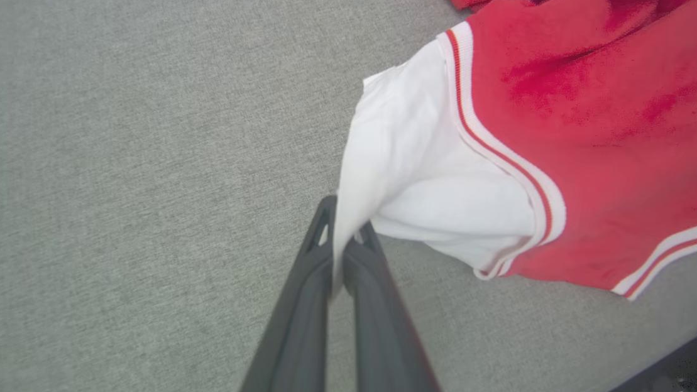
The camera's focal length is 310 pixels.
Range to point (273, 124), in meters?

0.183

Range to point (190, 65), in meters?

0.195

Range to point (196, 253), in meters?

0.165

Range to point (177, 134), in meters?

0.181

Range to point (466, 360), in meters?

0.166

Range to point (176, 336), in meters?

0.157

